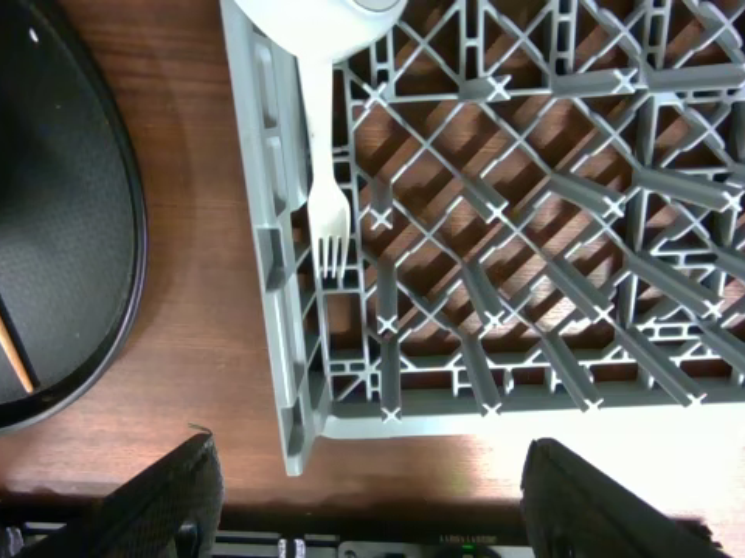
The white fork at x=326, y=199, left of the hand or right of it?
left

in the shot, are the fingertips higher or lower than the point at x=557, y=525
higher

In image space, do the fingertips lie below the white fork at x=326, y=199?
yes

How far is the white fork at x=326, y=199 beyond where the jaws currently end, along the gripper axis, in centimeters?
approx. 21.3 cm

